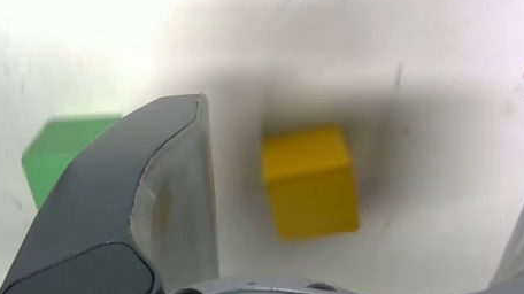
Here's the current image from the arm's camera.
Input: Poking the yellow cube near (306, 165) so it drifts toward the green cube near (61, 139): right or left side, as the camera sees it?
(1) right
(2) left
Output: (1) right
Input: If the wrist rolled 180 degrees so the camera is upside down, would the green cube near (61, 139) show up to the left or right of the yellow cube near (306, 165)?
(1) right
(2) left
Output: (1) right
